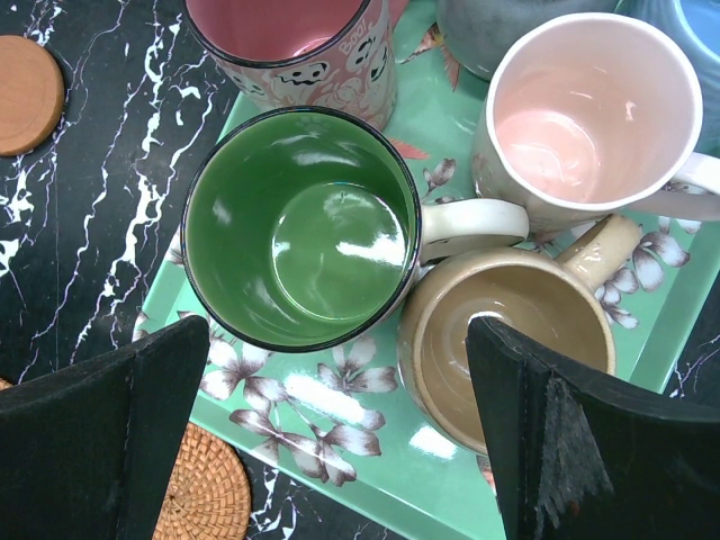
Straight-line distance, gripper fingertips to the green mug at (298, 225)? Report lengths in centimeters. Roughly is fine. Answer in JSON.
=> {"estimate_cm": 14}
